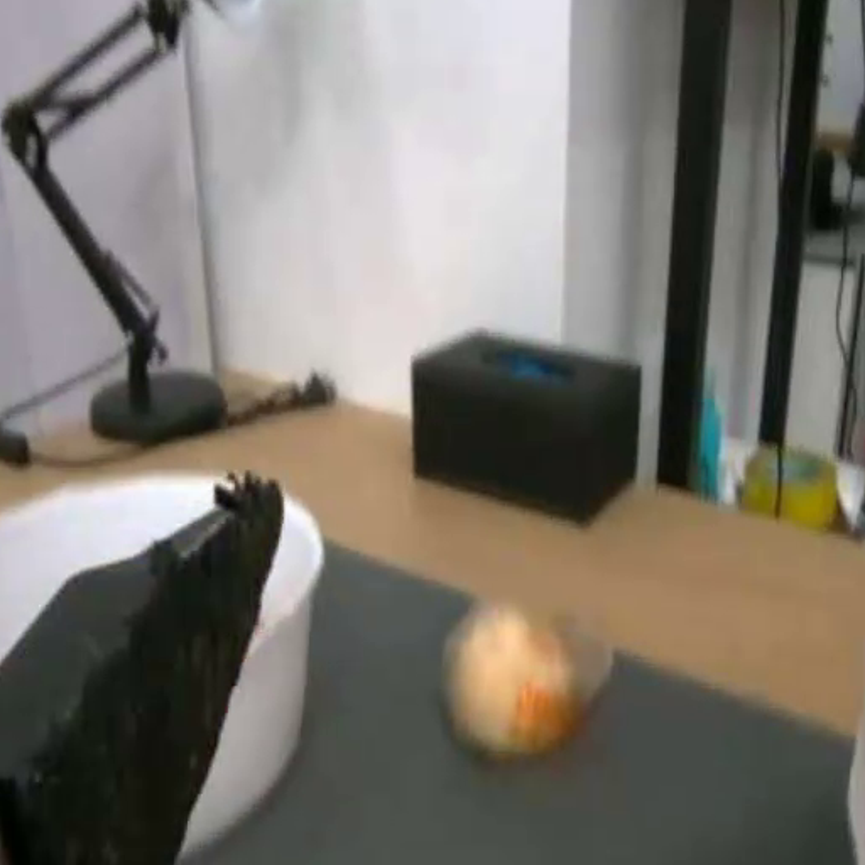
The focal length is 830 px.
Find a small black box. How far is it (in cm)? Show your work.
Pixel: (527, 423)
Opposite edges: (413, 401), (636, 449)
Size in the image = √((636 - 413)² + (449 - 401)²) = 228 px
Actual size ≈ 22.7 cm
Depth = focal length · actual size / size in the image = 830 · 22.7 / 228 = 82.6 cm
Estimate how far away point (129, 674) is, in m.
0.086
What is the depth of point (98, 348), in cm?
121.4
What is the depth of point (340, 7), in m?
0.920
